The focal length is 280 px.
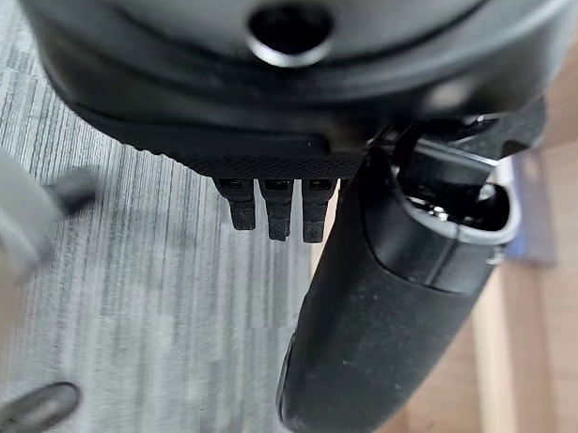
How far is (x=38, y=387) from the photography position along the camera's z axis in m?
0.472

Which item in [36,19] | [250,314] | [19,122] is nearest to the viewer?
[36,19]

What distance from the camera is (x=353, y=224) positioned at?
0.199 ft

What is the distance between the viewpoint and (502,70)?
0.043 m

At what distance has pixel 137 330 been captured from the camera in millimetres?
564

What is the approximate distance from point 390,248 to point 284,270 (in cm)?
72.6

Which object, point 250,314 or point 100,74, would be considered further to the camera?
point 250,314

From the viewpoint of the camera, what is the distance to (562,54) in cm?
4.6

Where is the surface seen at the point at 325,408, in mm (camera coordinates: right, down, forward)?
(10, 53, 77)

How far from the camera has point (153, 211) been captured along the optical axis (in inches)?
24.14

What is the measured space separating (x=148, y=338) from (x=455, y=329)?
2.088 ft

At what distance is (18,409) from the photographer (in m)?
0.448

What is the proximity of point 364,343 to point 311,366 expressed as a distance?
17 millimetres

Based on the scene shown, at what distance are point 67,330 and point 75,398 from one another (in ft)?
0.385

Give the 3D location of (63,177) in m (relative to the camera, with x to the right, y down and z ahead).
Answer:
(-0.401, -0.069, 0.536)

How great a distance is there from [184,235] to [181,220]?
34mm

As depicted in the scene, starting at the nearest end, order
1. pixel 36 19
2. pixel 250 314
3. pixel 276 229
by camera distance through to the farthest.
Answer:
1. pixel 36 19
2. pixel 276 229
3. pixel 250 314

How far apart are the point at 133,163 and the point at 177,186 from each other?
9.1cm

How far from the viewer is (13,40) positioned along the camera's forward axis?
53.4 centimetres

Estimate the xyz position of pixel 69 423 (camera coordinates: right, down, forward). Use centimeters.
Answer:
(-37.1, 34.9, 48.5)

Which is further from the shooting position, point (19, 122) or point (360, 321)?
point (19, 122)

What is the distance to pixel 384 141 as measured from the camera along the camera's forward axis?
5.7cm

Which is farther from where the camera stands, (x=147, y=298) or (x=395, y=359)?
(x=147, y=298)
